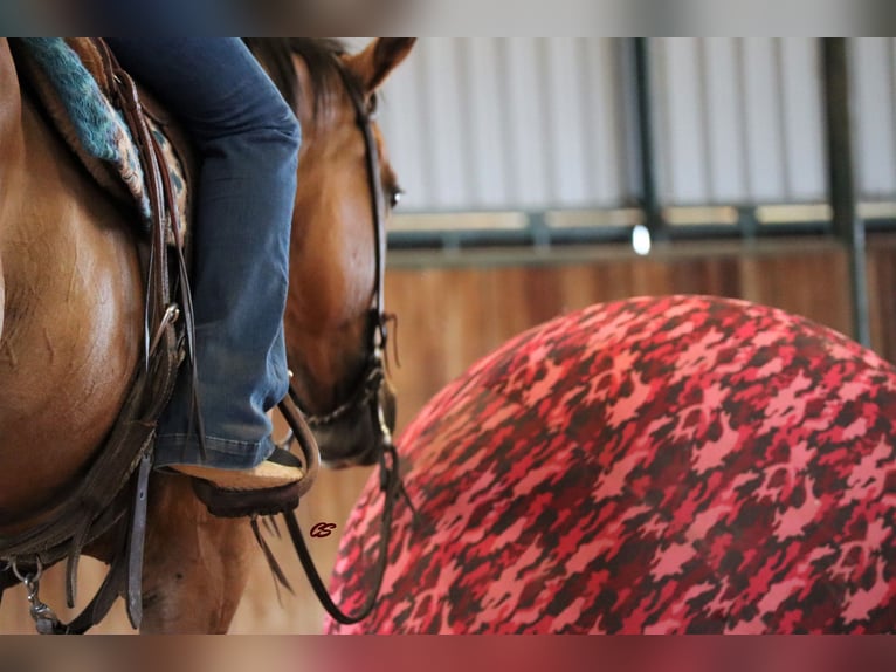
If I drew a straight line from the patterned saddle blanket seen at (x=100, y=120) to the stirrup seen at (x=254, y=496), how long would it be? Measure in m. 0.66
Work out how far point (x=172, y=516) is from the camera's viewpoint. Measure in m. 2.88
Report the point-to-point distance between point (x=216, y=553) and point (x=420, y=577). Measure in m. 0.39
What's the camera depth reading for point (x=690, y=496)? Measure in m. 2.98
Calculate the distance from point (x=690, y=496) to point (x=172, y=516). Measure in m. 0.83
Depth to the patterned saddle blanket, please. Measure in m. 2.42
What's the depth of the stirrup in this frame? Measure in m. 2.78
